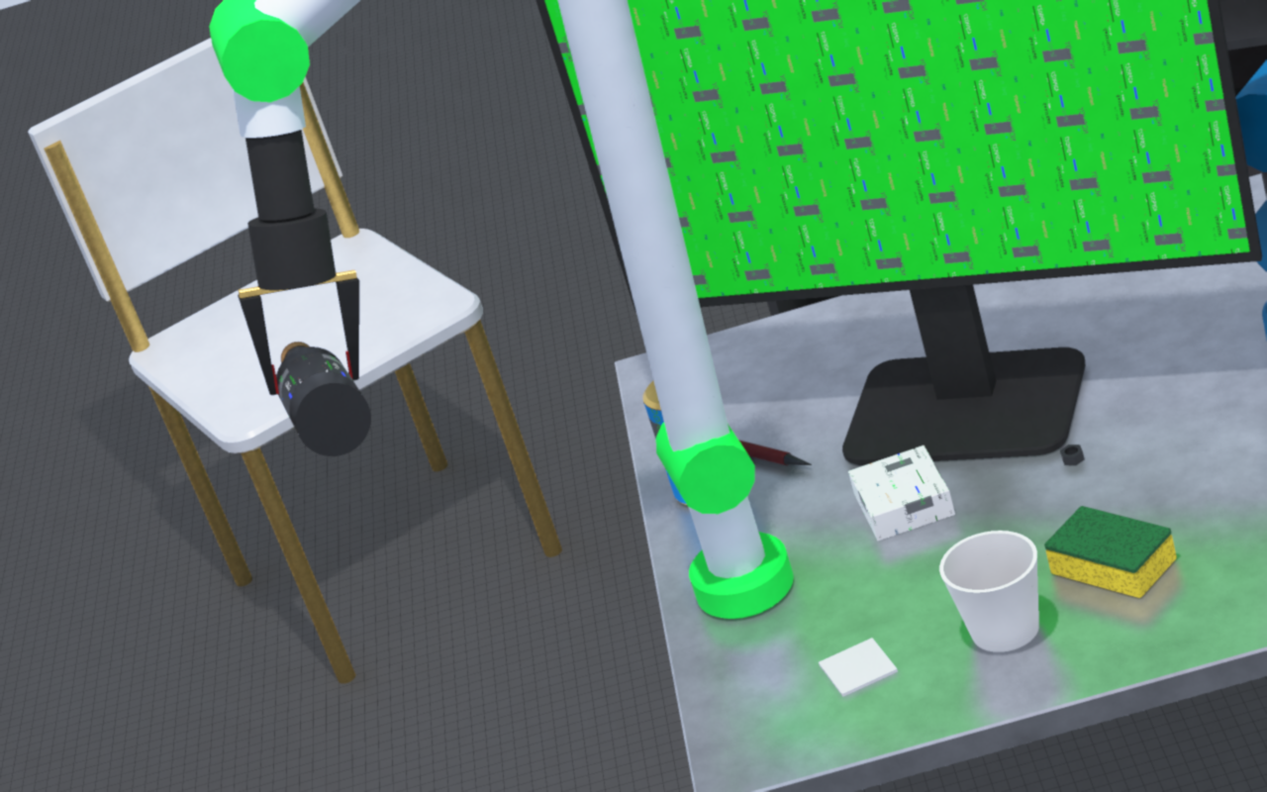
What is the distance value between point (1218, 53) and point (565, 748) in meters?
1.720

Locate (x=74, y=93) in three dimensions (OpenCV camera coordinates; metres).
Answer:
(-1.329, -0.719, 6.195)

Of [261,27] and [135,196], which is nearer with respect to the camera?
[261,27]

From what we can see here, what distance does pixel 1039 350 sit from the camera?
2.562m

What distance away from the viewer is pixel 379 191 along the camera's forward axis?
5.295 metres

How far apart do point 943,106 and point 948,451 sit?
33.7cm

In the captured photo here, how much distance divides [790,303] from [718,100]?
1228 millimetres

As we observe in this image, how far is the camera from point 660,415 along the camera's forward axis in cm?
246.0

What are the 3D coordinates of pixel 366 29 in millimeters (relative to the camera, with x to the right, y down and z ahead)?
(-618, -850, 6034)

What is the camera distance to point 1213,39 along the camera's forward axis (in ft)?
7.300

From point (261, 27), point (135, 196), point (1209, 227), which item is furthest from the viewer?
point (135, 196)

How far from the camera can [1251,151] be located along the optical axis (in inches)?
92.23

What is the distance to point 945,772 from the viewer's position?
11.114ft

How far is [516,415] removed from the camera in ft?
14.510

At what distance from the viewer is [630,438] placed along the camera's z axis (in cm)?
265.3

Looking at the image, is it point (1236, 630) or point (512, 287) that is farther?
point (512, 287)

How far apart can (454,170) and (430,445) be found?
1.108m
